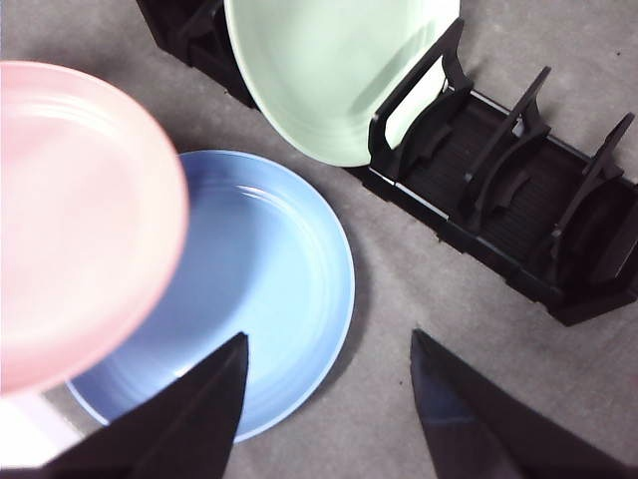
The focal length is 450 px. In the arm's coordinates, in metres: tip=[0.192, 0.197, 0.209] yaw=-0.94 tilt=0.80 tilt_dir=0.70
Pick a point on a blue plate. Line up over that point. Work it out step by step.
Blue plate: at (266, 271)
Where the gripper would land: (346, 402)
Offset right in the image ~ -0.056 m
Offset up in the image ~ 0.086 m
Image right, in the arm's axes = (cos(yaw), sin(yaw)) = (cos(-0.94), sin(-0.94)) = (0.590, -0.808)
Image up, in the arm's axes = (-sin(yaw), cos(yaw)) = (0.808, 0.590)
Move = offset right * image right + offset up * image up = -0.056 * (0.590, -0.808) + 0.086 * (0.808, 0.590) = (0.036, 0.096) m
Goal = tip + move = (0.192, 0.197) + (0.036, 0.096) = (0.228, 0.293) m
Distance to move = sqrt(0.036**2 + 0.096**2) = 0.103 m
Lined up before moving (within 0.02 m)? 0.103 >= 0.02, so no
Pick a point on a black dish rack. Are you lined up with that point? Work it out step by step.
Black dish rack: at (543, 212)
Where the gripper would land: (346, 402)
Offset right in the image ~ 0.147 m
Offset up in the image ~ 0.133 m
Image right, in the arm's axes = (cos(yaw), sin(yaw)) = (cos(-0.94), sin(-0.94)) = (0.590, -0.808)
Image up, in the arm's axes = (-sin(yaw), cos(yaw)) = (0.808, 0.590)
Move = offset right * image right + offset up * image up = 0.147 * (0.590, -0.808) + 0.133 * (0.808, 0.590) = (0.194, -0.040) m
Goal = tip + move = (0.192, 0.197) + (0.194, -0.040) = (0.386, 0.157) m
Distance to move = sqrt(0.194**2 + (-0.040)**2) = 0.198 m
Lined up (within 0.02 m)? 0.198 >= 0.02, so no
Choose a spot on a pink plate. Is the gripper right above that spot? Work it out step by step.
Pink plate: at (96, 199)
Where the gripper would land: (346, 402)
Offset right in the image ~ -0.160 m
Offset up in the image ~ 0.120 m
Image right, in the arm's axes = (cos(yaw), sin(yaw)) = (cos(-0.94), sin(-0.94)) = (0.590, -0.808)
Image up, in the arm's axes = (-sin(yaw), cos(yaw)) = (0.808, 0.590)
Move = offset right * image right + offset up * image up = -0.160 * (0.590, -0.808) + 0.120 * (0.808, 0.590) = (0.003, 0.200) m
Goal = tip + move = (0.192, 0.197) + (0.003, 0.200) = (0.195, 0.397) m
Distance to move = sqrt(0.003**2 + 0.200**2) = 0.200 m
Lined up (within 0.02 m)? 0.200 >= 0.02, so no
